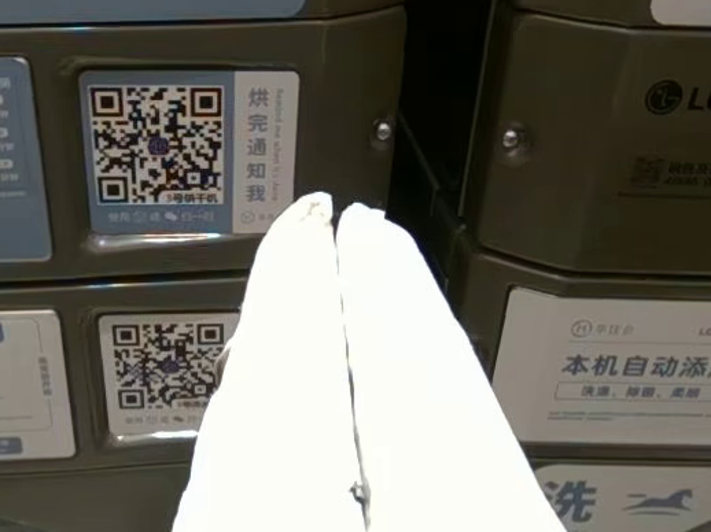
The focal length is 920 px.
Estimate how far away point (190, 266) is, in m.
0.466
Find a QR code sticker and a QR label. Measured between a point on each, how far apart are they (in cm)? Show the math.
QR code sticker: pixel (157, 119), depth: about 42.2 cm
QR label: pixel (162, 348), depth: about 49.7 cm
Offset in the image plane: about 11.0 cm
Depth offset = 49.7 - 42.2 = 7.5 cm
Distance = sqrt(offset in the image plane^2 + depth offset^2) = sqrt(11.0^2 + 7.5^2) = 13.3 cm
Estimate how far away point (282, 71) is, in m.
0.414
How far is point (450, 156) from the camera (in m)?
0.499
